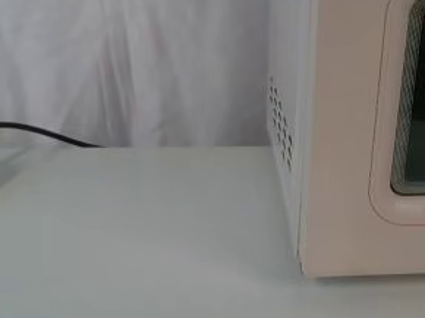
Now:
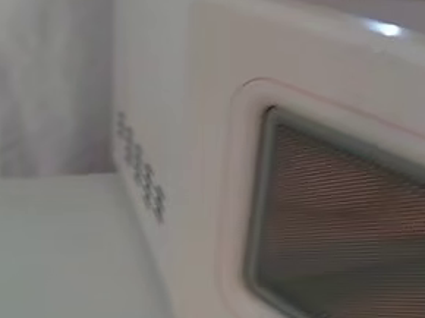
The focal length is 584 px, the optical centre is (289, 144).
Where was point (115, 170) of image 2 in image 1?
[268, 143]
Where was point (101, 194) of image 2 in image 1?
[251, 163]
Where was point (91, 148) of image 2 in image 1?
[246, 123]
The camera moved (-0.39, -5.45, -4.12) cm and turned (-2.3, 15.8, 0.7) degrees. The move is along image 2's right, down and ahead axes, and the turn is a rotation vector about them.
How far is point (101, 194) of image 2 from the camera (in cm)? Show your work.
Same point in image 1: (251, 163)
Lens distortion: small
Corrected for the turn = (251, 163) rotated by (2.3, -15.8, -0.7) degrees = (82, 141)
Parallax in y = 141 - 194 = -53 px
Pixels from centre = 141 - 144 = -3 px
Depth = (focal length * move down - pixels from centre * move ahead) / parallax = (584 * (-5.45) - (-3) * (-4.12)) / (-53) = (-3182.8 - 12.36) / (-53) = -3195.16 / (-53) = 60.3 cm
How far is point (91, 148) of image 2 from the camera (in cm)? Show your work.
Same point in image 1: (246, 123)
Lens distortion: small
Corrected for the turn = (246, 123) rotated by (2.3, -15.8, -0.7) degrees = (76, 99)
Parallax in y = 99 - 148 = -49 px
Pixels from centre = 99 - 144 = -45 px
Depth = (focal length * move down - pixels from centre * move ahead) / parallax = (584 * (-5.45) - (-45) * (-4.12)) / (-49) = (-3182.8 - 185.4) / (-49) = -3368.2 / (-49) = 68.7 cm
